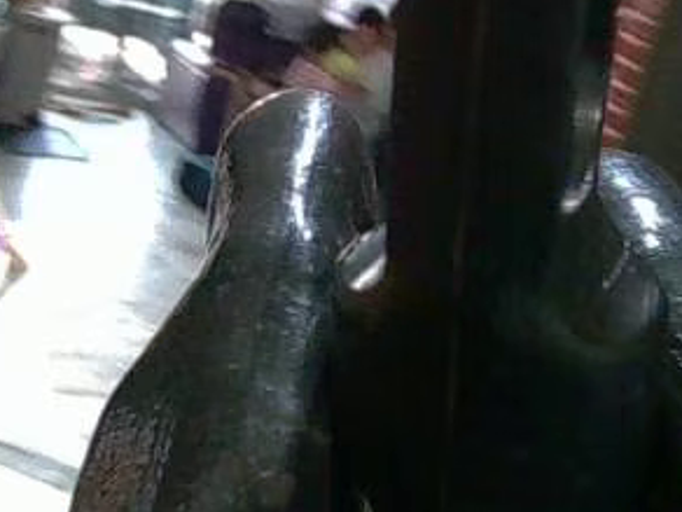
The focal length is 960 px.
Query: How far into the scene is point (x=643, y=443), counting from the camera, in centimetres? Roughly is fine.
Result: Approximately 6 cm.
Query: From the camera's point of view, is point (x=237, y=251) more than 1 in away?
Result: yes
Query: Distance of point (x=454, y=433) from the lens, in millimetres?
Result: The camera is 63 mm from point (x=454, y=433).
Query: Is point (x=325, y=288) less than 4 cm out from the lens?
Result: no
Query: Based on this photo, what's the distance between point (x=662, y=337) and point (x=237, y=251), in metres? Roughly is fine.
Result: 0.03 m or so.
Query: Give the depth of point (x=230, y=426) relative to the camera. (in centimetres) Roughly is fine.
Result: About 6 cm.
